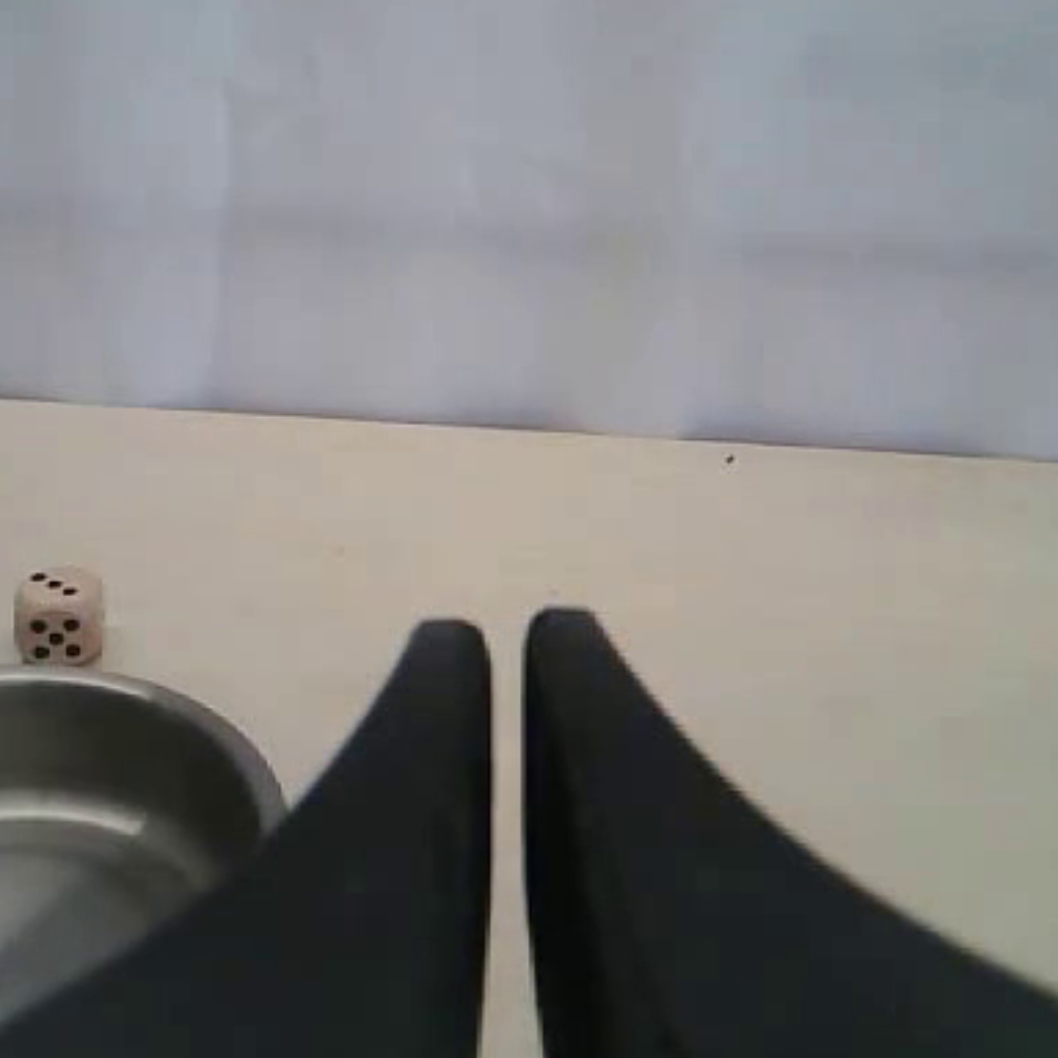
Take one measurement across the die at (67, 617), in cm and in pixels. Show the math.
Physical span ≈ 3.1 cm
Endpoints: (15, 617), (103, 617)
Span in pixels = 103 − 15 = 88 px
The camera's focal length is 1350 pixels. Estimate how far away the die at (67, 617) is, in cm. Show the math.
Depth = focal length × physical span / span in pixels = 1350 × 3.1 / 88 = 47.6 cm
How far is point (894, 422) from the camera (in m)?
0.707
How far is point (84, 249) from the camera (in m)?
0.685
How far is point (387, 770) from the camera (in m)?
0.087
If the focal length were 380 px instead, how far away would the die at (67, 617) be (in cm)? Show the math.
Depth = focal length × physical span / span in pixels = 380 × 3.1 / 88 = 13.4 cm
